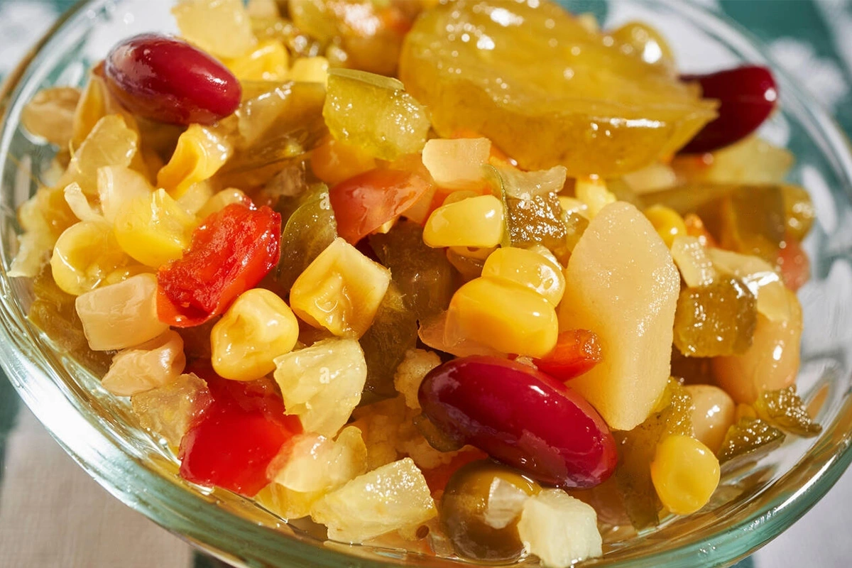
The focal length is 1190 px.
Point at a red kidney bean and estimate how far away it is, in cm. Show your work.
Pixel: (520, 419)
Endpoints: (427, 376), (614, 463)
Size in pixels = √((614 - 427)² + (463 - 376)²) = 206 px
True size ≈ 1.7 cm
Distance = focal length · true size / size in pixels = 1190 · 1.7 / 206 = 9.8 cm
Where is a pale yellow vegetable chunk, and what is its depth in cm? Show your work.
Pixel: (622, 312)
Endpoints: (617, 201), (627, 428)
Size in pixels = √((627 - 617)² + (428 - 201)²) = 227 px
True size ≈ 2.0 cm
Distance = focal length · true size / size in pixels = 1190 · 2.0 / 227 = 10.5 cm
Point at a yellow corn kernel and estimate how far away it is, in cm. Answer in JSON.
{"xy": [502, 317], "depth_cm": 9.9}
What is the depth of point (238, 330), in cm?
10.0
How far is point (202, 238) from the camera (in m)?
0.10
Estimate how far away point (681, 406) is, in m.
0.11
